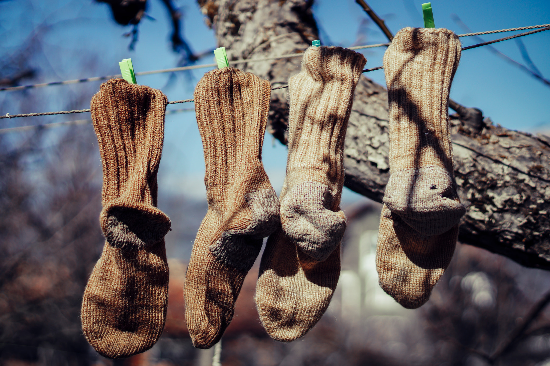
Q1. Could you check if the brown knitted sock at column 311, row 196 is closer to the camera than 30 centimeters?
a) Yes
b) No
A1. b

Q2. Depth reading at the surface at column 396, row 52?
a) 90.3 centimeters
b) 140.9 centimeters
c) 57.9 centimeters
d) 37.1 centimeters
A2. c

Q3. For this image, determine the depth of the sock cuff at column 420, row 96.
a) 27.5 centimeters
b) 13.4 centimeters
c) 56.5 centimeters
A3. c

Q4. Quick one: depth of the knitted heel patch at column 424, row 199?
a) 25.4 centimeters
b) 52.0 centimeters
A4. b

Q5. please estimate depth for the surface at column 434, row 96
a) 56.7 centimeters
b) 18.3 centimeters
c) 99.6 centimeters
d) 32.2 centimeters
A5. a

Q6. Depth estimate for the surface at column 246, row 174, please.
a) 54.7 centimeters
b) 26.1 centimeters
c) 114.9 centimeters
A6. a

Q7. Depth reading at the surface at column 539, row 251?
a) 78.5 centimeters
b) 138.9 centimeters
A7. a

